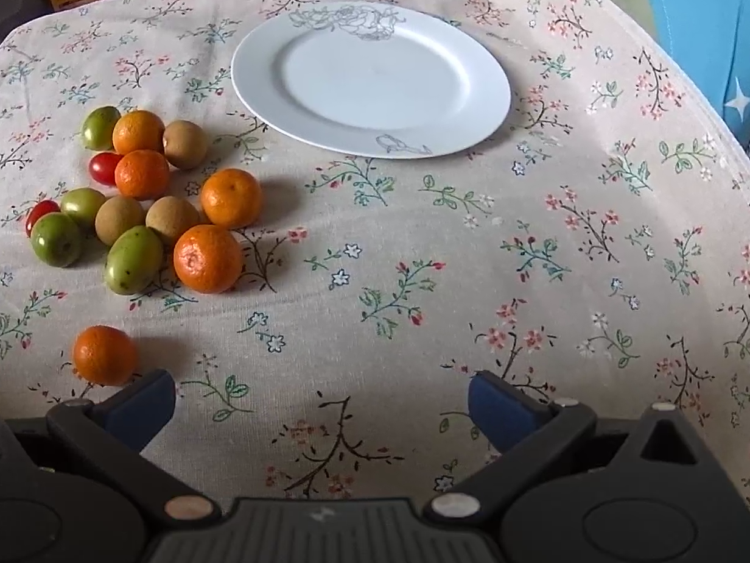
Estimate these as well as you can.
> Judging by depth from the camera, is the white plate near <366, 79> farther or closer than the mandarin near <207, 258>?
farther
> With the white plate near <366, 79> as reference, answer right or left: where is the mandarin in the image?
left
> width of the mandarin more than 0.53 inches? Write 1 for yes and 0 for no.
1
